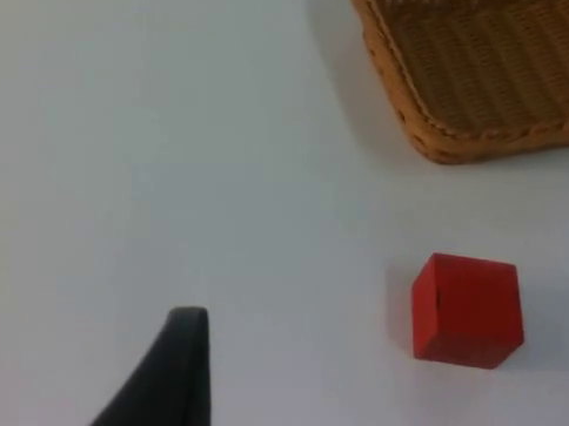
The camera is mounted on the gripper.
The segment joining the basket at x=379, y=58 and the red cube at x=467, y=311 has a length of 19.1 cm.
The physical width of the red cube comes out to 6.5 cm.
In this image, the depth of the basket is roughly 51.3 cm.
